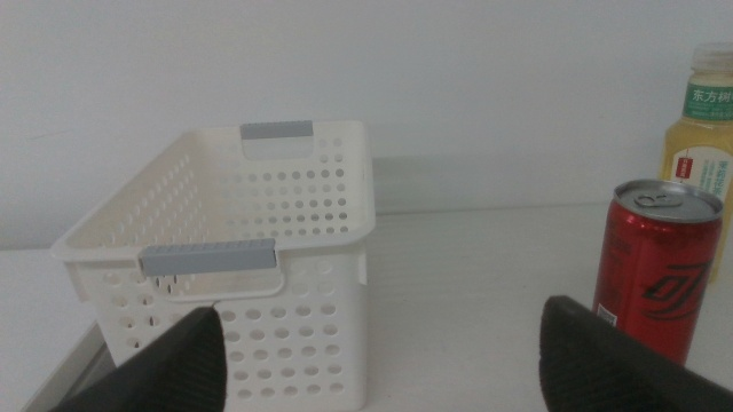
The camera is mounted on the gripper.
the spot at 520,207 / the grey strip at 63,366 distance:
49.7 centimeters.
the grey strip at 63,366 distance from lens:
40.7 centimeters.
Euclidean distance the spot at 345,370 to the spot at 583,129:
42.5 centimeters.
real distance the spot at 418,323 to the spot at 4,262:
47.5 centimeters.
